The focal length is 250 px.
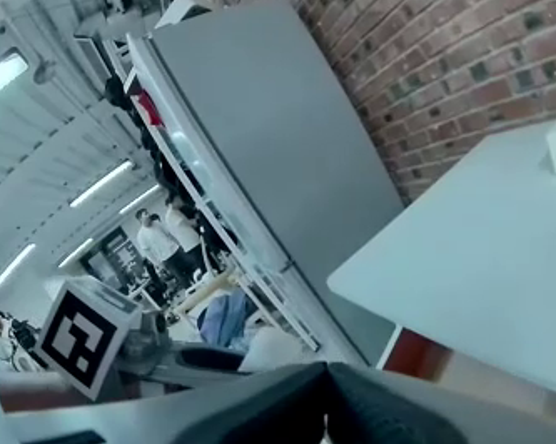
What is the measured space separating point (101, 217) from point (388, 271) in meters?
5.700

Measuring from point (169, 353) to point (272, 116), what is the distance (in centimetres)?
70.5

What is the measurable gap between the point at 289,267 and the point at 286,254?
0.140 feet

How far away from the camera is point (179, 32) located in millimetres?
670

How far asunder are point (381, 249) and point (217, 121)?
1.910 ft

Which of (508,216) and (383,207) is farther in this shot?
(383,207)

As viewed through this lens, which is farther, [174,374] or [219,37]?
[219,37]

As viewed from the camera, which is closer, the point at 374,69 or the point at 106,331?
the point at 106,331

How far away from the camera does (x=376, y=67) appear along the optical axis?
0.728 m

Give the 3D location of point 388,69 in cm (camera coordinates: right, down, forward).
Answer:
(33.0, -49.9, 69.2)

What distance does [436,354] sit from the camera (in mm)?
366

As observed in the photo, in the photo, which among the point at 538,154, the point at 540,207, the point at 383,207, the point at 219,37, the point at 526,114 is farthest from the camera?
the point at 383,207

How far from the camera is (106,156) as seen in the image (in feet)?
12.507

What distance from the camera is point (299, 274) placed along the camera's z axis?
0.777 m

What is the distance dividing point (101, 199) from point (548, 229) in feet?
18.858

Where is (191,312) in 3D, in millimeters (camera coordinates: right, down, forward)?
(-485, 485, 1328)

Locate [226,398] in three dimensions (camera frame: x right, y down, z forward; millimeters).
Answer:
(-18, 53, 68)

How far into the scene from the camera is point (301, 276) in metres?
0.779

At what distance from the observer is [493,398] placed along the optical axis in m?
0.235

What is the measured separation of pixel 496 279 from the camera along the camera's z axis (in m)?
0.167

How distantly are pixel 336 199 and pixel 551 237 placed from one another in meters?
0.674

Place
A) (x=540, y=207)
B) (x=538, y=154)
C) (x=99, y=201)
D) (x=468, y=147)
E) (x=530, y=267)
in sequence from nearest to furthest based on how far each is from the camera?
(x=530, y=267), (x=540, y=207), (x=538, y=154), (x=468, y=147), (x=99, y=201)

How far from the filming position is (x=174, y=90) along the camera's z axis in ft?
2.202
